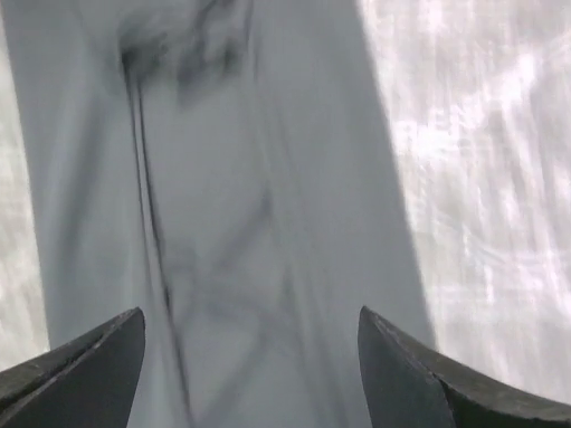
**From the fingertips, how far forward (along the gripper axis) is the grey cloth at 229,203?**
about 14.1 centimeters

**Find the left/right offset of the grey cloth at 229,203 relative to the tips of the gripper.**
2.0 centimeters left

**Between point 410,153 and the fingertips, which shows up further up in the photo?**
point 410,153

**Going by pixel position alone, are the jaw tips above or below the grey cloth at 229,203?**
below

